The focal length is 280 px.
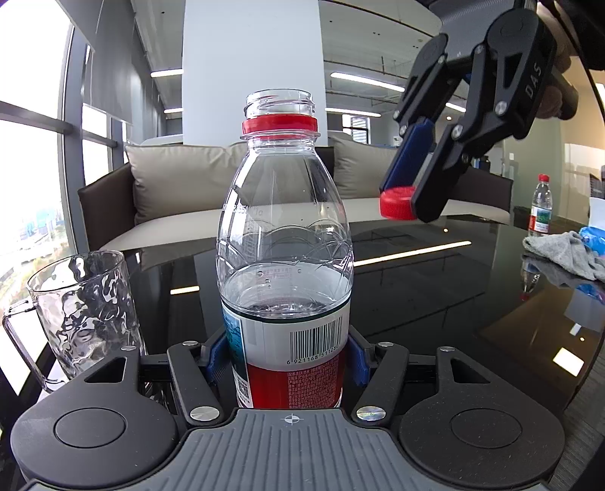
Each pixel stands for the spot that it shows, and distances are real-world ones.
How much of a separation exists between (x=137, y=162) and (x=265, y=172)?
1.20 meters

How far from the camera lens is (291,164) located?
0.10 meters

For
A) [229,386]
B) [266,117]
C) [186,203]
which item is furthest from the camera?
[186,203]

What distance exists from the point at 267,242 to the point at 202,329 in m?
0.20

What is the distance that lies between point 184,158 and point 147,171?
17.1cm

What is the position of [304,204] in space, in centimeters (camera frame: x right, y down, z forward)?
(0.4, -2.3, 10.3)

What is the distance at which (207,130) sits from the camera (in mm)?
1364

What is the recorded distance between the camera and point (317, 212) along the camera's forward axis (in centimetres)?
10.5

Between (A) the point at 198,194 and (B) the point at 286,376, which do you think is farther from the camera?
(A) the point at 198,194

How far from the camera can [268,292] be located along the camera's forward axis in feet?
0.34

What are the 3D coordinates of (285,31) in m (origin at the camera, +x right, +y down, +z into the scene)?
(-0.048, -1.457, 1.292)

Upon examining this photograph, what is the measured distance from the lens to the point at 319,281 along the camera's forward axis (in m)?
0.10

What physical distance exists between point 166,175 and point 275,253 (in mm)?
1140

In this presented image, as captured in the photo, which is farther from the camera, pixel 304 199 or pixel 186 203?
pixel 186 203

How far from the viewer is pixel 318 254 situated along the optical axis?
0.10m

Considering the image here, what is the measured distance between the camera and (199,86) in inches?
50.79

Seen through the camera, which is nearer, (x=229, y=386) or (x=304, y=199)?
(x=304, y=199)

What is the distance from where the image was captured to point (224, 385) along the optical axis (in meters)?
0.19

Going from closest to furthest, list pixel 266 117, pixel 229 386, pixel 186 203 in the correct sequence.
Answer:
pixel 266 117, pixel 229 386, pixel 186 203

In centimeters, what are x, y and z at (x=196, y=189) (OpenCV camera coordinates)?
(-39.7, -31.8, 108.2)

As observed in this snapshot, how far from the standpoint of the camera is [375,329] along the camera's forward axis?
263 millimetres

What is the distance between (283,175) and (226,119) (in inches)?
60.19
